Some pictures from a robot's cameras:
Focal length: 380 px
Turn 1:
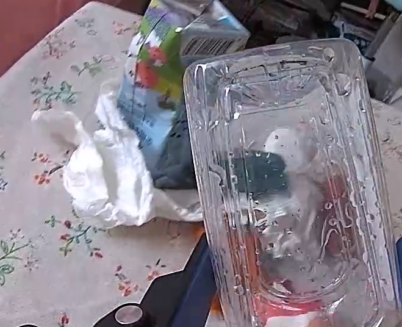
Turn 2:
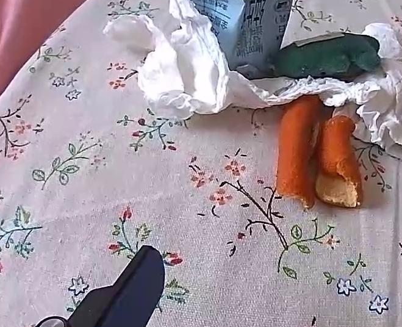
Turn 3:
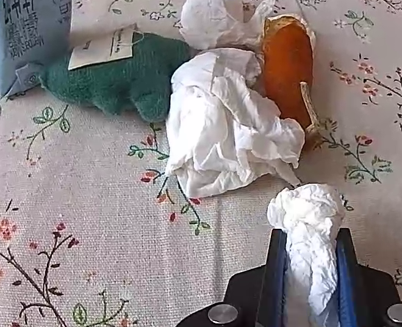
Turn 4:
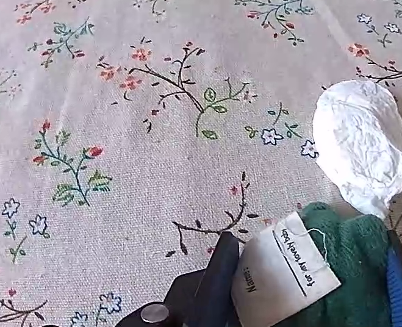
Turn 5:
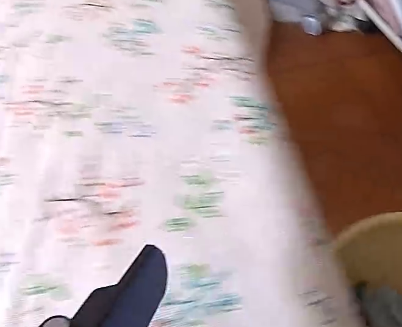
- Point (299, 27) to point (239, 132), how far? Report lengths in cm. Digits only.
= 86.2
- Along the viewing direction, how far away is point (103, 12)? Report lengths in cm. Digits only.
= 30.1
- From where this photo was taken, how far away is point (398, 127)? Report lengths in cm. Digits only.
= 71.6
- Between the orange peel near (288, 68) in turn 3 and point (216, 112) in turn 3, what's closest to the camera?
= point (216, 112) in turn 3
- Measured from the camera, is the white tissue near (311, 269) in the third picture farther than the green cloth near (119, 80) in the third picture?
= Nope
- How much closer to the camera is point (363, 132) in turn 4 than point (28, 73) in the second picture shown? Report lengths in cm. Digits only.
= 10.7
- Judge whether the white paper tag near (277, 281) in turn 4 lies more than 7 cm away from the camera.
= Yep
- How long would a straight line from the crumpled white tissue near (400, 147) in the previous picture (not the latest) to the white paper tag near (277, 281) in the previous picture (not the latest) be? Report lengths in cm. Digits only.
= 7.8
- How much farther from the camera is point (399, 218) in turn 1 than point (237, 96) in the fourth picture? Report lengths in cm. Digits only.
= 13.2
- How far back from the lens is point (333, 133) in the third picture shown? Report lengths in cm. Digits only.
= 17.7
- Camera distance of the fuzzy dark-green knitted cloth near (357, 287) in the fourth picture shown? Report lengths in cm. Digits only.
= 9.8
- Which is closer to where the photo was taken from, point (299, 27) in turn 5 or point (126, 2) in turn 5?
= point (126, 2) in turn 5
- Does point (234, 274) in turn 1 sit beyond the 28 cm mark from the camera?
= Nope
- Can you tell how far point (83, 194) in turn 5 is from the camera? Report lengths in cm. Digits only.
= 19.6
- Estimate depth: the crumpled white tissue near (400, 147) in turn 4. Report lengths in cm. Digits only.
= 13.7
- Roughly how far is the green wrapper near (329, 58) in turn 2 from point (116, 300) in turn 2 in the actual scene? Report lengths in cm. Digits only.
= 17.7
